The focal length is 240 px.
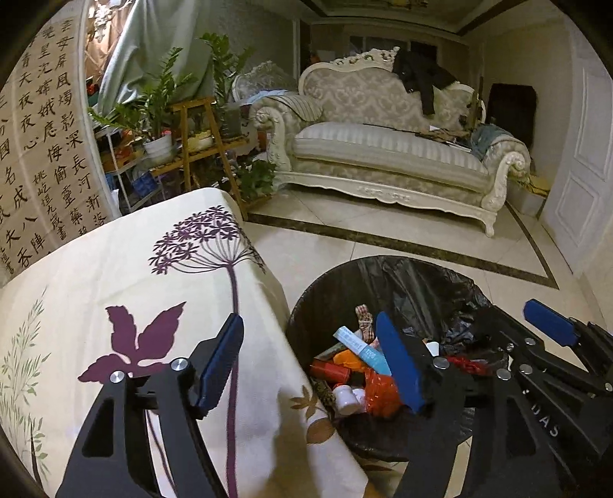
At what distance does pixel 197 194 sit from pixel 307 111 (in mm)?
1479

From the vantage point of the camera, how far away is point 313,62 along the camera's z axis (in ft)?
11.551

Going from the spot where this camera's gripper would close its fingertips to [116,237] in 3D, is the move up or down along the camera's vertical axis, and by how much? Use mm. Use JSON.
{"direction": "up", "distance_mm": 63}

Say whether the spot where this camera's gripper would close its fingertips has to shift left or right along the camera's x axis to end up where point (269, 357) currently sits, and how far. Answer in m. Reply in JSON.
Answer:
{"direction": "left", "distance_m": 0.026}

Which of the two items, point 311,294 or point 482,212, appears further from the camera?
point 482,212

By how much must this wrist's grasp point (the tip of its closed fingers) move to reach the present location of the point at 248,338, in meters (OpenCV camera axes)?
(-0.042, 0.021, 0.022)

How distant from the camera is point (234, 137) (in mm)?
1114

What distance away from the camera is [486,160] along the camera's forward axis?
1066 mm

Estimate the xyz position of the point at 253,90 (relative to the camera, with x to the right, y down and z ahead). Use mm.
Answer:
(-703, -2082, 2338)

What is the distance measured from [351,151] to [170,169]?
3.266 ft

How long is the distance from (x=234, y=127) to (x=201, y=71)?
586 millimetres

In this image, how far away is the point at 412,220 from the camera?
54.75 inches

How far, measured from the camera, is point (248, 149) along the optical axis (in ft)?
7.628

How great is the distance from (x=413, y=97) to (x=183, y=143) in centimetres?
166.5

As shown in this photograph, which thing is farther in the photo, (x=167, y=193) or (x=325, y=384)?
(x=167, y=193)

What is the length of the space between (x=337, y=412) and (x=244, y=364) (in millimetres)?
153

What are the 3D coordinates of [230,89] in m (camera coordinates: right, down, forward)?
(-0.421, -0.901, 0.971)

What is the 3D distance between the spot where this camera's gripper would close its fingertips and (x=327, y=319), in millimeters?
188

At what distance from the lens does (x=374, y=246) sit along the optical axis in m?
1.218

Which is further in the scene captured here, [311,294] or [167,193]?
[167,193]

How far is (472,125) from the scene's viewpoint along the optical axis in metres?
1.237

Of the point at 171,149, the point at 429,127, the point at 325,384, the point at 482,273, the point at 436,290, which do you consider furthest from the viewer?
the point at 429,127

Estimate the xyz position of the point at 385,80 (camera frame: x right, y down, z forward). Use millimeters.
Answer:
(616, -1423, 1420)

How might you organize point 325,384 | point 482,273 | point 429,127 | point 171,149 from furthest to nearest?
point 429,127 → point 482,273 → point 171,149 → point 325,384

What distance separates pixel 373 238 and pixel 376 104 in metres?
1.164

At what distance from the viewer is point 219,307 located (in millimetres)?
173

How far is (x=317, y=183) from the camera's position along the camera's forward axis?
149.7 centimetres
